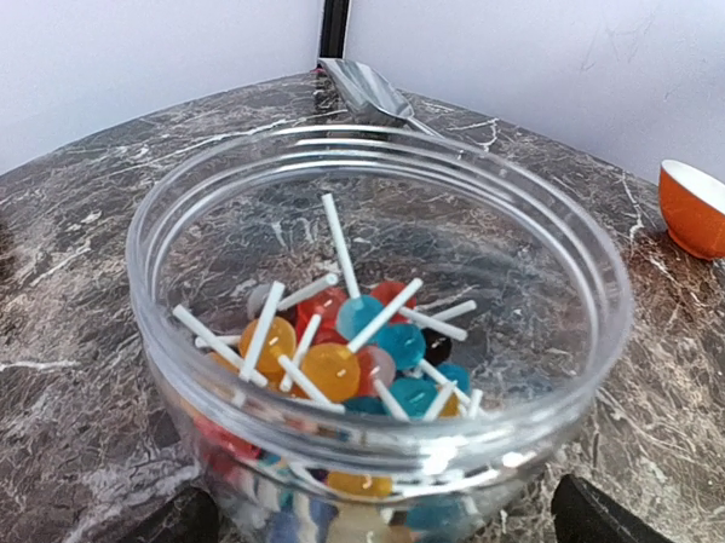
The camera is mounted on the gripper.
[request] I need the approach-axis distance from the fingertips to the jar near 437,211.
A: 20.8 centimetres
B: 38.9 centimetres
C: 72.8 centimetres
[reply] A
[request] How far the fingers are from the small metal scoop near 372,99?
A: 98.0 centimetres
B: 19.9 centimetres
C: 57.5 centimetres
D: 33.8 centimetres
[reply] D
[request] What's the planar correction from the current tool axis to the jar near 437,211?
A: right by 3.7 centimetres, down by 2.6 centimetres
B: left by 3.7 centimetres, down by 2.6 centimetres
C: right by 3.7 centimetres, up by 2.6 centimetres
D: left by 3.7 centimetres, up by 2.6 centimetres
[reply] C
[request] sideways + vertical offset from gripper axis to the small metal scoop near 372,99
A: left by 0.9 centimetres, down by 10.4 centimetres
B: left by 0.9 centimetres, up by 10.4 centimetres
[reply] B
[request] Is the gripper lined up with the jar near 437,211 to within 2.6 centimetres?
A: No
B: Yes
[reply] A
